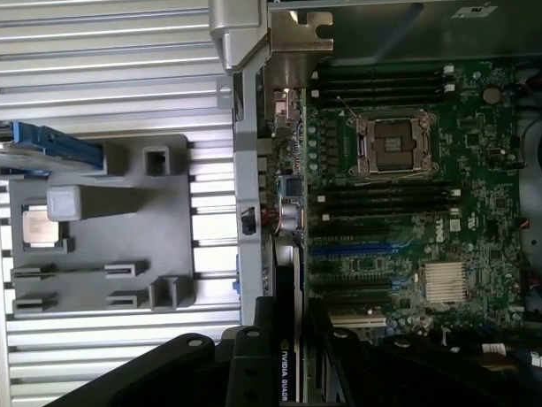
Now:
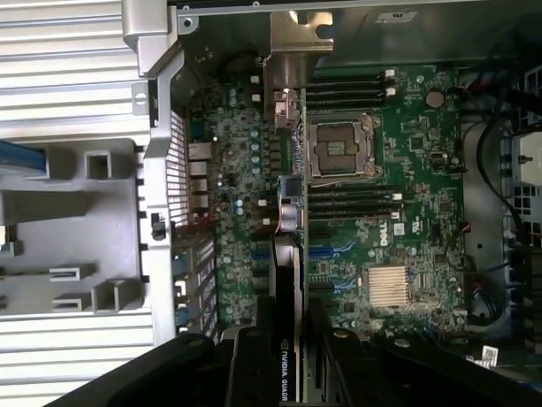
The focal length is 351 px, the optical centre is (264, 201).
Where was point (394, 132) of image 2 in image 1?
[450, 128]
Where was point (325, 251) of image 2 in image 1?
[382, 247]
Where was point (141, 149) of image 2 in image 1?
[195, 144]
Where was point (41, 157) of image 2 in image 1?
[98, 152]
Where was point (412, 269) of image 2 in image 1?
[468, 265]
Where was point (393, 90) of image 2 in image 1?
[451, 86]
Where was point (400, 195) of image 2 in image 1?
[458, 192]
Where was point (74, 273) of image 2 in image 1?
[129, 270]
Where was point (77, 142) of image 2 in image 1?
[130, 139]
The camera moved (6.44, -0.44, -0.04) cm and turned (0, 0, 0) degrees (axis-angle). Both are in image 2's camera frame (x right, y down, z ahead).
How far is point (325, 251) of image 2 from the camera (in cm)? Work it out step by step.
Match in image 1: (382, 247)
Lens distortion: small
Corrected for the turn = (382, 247) rotated by (0, 0, 0) degrees = (382, 247)
Disparity in x = 382 - 325 = 57 px
Pixels from centre = 382 - 264 = 118 px
Depth = (focal length * move right - pixels from centre * move ahead) / disparity = (351 * 6.44 - 118 * (-0.04)) / 57 = (2260.44 - (-4.72)) / 57 = 2265.16 / 57 = 39.7 cm
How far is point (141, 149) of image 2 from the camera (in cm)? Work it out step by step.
Match in image 1: (195, 144)
Lens distortion: small
Corrected for the turn = (195, 144) rotated by (0, 0, 0) degrees = (195, 144)
Disparity in x = 195 - 141 = 54 px
Pixels from centre = 195 - 264 = -69 px
Depth = (focal length * move right - pixels from centre * move ahead) / disparity = (351 * 6.44 - (-69) * (-0.04)) / 54 = (2260.44 - 2.76) / 54 = 2257.68 / 54 = 41.8 cm
